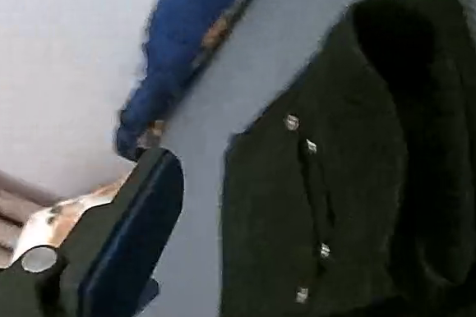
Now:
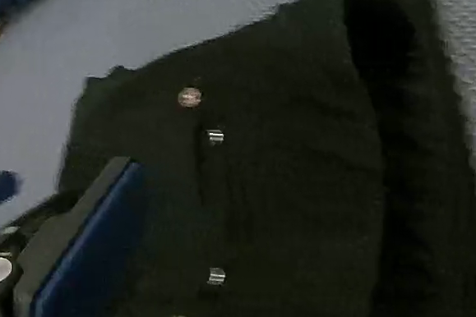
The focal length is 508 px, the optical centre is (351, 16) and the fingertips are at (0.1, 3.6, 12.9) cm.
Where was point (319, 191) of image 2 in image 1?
[371, 165]
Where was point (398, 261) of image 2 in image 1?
[433, 202]
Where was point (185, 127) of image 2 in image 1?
[292, 147]
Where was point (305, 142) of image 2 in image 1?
[357, 132]
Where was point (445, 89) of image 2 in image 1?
[463, 62]
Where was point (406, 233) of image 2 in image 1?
[440, 179]
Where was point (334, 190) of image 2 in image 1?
[378, 162]
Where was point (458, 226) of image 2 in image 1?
[474, 162]
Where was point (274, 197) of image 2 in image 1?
[348, 179]
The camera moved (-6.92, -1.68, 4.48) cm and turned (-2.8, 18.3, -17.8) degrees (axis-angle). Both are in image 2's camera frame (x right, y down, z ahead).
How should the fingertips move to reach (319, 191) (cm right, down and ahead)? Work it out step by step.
Same point in image 1: (371, 165)
Lens distortion: small
Corrected for the turn = (371, 165) rotated by (2.8, -18.3, 17.8) degrees = (163, 119)
Shift in x = 163 - 319 = -156 px
Pixels from centre = 163 - 351 = -188 px
Depth = (focal length * move right - pixels from centre * move ahead) / shift = (508 * (-6.92) - (-188) * 4.48) / (-156) = (-3515.36 - (-842.24)) / (-156) = -2673.12 / (-156) = 17.1 cm
Right of the camera ≈ -1.1 cm
Down from the camera ≈ 6.2 cm
From the fingertips = (right, down, depth) - fingertips = (-1.1, 6.2, 17.1) - (0.1, 3.6, 12.9) = (-1.2, 2.6, 4.2) cm
Between the fingers? no
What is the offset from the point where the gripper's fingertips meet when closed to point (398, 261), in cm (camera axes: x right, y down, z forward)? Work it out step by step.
Same point in image 1: (433, 202)
Lens distortion: noticeable, but triangulation still works here
Corrected for the turn = (433, 202) rotated by (2.8, -18.3, 17.8) degrees = (215, 168)
Shift in x = 215 - 398 = -183 px
Pixels from centre = 215 - 351 = -136 px
Depth = (focal length * move right - pixels from centre * move ahead) / shift = (508 * (-6.92) - (-136) * 4.48) / (-183) = (-3515.36 - (-609.28)) / (-183) = -2906.08 / (-183) = 15.9 cm
Right of the camera ≈ 1.6 cm
Down from the camera ≈ 8.4 cm
From the fingertips = (right, down, depth) - fingertips = (1.6, 8.4, 15.9) - (0.1, 3.6, 12.9) = (1.5, 4.8, 3.0) cm
Between the fingers? no
